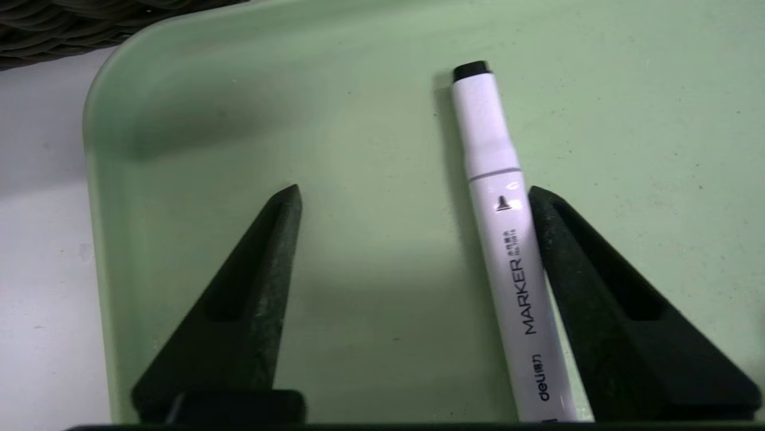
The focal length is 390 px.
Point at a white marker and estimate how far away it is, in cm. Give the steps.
Location: (495, 177)
Endpoints: (483, 250), (536, 238)
Apparent span = √((536 - 483)² + (250 - 238)²) = 54 px
Physical span ≈ 1.5 cm
Depth = focal length · physical span / apparent span = 390 · 1.5 / 54 = 10.8 cm
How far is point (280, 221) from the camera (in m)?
0.101
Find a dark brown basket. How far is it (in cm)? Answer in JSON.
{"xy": [51, 29], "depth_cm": 12.3}
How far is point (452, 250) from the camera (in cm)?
12.0
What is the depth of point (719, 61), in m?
0.129
